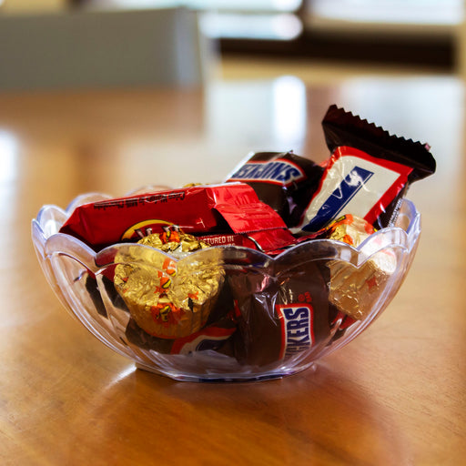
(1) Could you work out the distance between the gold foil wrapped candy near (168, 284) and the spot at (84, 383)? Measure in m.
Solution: 0.053 metres
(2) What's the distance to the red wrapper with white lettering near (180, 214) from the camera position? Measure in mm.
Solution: 330 millimetres
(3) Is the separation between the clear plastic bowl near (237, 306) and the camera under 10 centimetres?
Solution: nope
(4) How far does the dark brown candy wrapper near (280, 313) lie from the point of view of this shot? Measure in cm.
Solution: 30.5 centimetres
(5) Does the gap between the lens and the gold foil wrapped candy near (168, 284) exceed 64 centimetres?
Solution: nope
